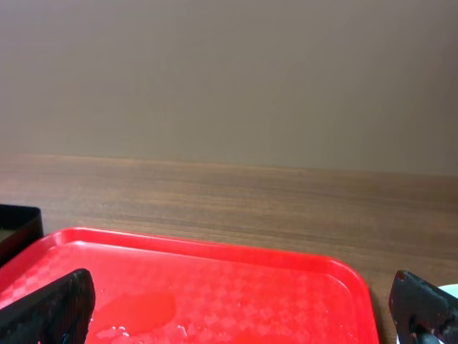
**Which way, up or down in the wrist camera picture, should the jaws move so they point straight at the red tray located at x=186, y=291? Answer in a sentence.**
Judging by the wrist camera, the tool tip reaches alignment with the red tray by moving down.

**What side-to-side motion aligns the claw with the red tray? Answer in a sentence.**
The sideways correction needed to align the end effector with the red tray is 6.2 cm to the left.

**What's the approach distance from the fingertips to the red tray? Answer in a sentence.**
Only counting the approach direction, the red tray is forward of the fingertip plane by 17.7 cm.

